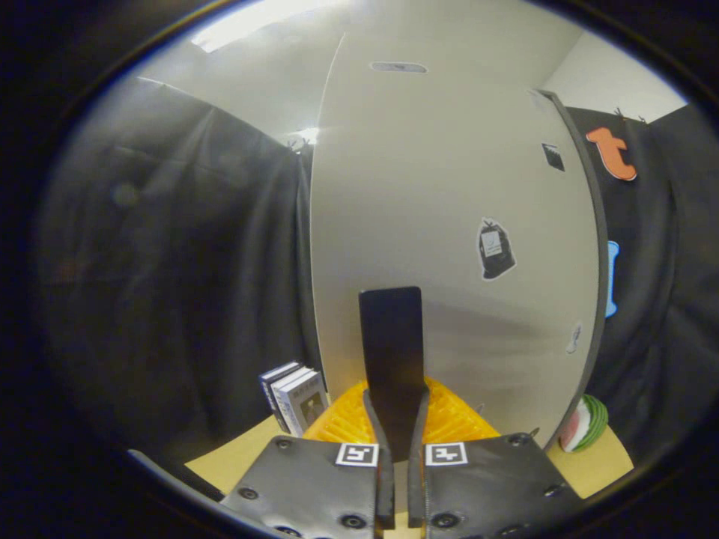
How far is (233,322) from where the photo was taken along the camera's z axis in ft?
2.462

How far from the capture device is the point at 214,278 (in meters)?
0.703

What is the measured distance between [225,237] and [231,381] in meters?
0.553

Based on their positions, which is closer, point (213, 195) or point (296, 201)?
point (213, 195)

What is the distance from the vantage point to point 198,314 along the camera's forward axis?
63.1 centimetres

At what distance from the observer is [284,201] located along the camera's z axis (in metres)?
1.019

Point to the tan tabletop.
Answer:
(233, 457)

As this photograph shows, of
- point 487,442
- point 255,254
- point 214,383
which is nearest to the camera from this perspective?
point 487,442

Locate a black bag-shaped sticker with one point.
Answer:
(495, 249)

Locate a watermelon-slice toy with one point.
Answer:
[585, 422]

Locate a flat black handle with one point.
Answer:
(390,337)

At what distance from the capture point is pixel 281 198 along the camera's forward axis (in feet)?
3.279

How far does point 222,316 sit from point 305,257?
46.5cm

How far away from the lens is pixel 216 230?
709mm

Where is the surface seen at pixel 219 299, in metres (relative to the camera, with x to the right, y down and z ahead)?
(-0.468, 0.105, 0.710)

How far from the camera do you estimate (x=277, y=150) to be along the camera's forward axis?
0.950 metres

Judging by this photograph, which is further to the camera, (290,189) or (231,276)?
(290,189)

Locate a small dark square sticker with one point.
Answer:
(553,156)

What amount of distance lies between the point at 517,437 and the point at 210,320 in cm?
82.6

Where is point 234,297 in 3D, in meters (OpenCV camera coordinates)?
(-0.439, 0.103, 0.768)

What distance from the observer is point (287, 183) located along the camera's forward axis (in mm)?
1032

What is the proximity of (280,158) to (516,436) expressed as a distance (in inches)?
47.42

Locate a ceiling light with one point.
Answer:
(248, 22)
